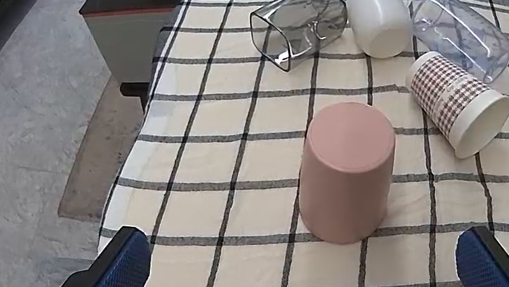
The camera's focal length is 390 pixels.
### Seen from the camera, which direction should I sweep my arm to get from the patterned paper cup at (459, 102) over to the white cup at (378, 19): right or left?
left

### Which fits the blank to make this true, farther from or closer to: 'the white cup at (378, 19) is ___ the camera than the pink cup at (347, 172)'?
farther from

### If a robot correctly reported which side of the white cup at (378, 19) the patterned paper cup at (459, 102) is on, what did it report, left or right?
right

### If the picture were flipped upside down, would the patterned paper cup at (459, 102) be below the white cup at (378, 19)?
no

